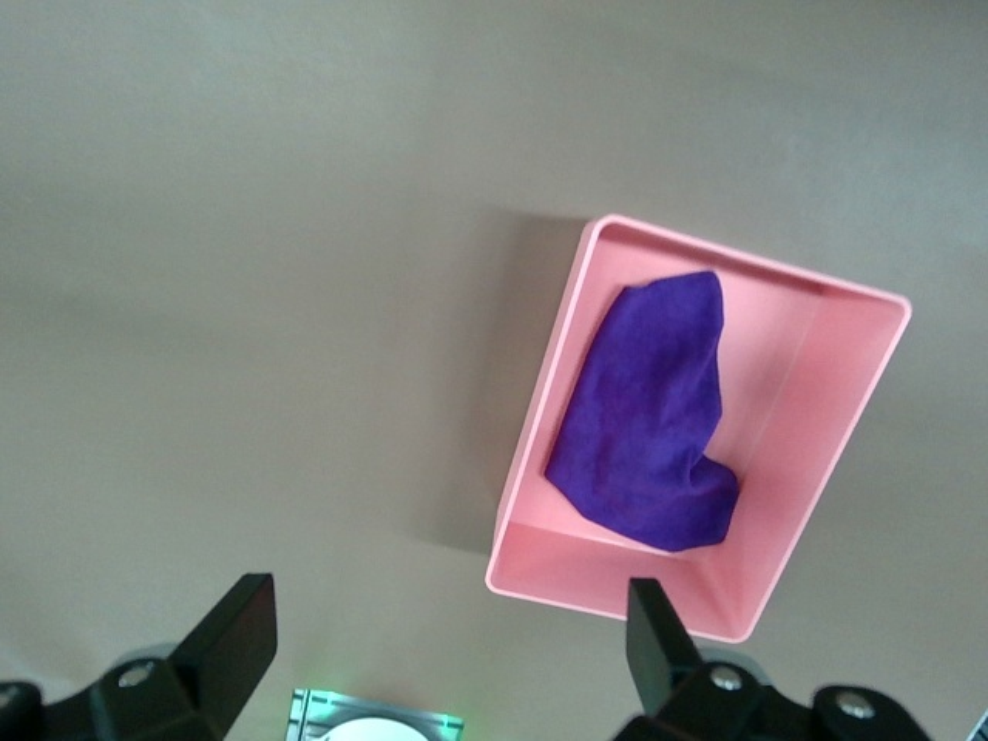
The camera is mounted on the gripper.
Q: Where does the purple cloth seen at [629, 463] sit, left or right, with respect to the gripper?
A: Right, as far as I can tell.
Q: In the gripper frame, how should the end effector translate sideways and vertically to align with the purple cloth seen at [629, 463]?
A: It's 133 mm to the right and 66 mm down in the gripper's frame.
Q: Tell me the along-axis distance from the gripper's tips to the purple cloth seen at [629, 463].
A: 372 mm ahead.
